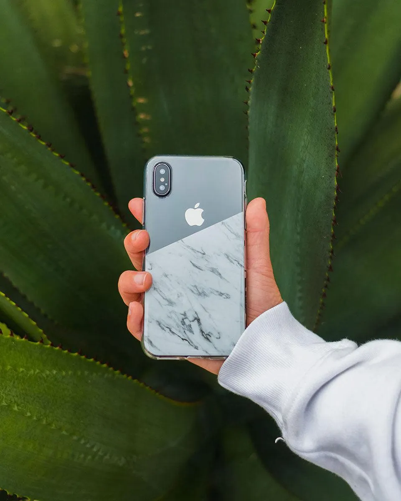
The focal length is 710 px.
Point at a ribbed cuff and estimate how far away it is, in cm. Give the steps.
Position in the image: (274, 360)
Edges: (235, 393), (309, 330)
Span in the image = √((309 − 235)² + (393 − 330)²) = 97 px
True span ≈ 6.4 cm
Depth = focal length × true span / span in the image = 710 × 6.4 / 97 = 46.8 cm
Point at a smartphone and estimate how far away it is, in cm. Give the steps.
Position in the image: (194, 256)
Edges: (191, 356), (196, 157)
Span in the image = √((196 − 191)² + (356 − 157)²) = 199 px
True span ≈ 14.9 cm
Depth = focal length × true span / span in the image = 710 × 14.9 / 199 = 53.2 cm
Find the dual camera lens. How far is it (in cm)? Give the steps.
Position in the image: (162, 179)
Edges: (161, 196), (163, 162)
Span in the image = √((163 − 161)² + (196 − 162)²) = 34 px
True span ≈ 2.6 cm
Depth = focal length × true span / span in the image = 710 × 2.6 / 34 = 54.3 cm
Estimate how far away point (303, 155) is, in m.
0.515
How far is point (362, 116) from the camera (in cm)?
61.4
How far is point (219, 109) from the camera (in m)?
0.583
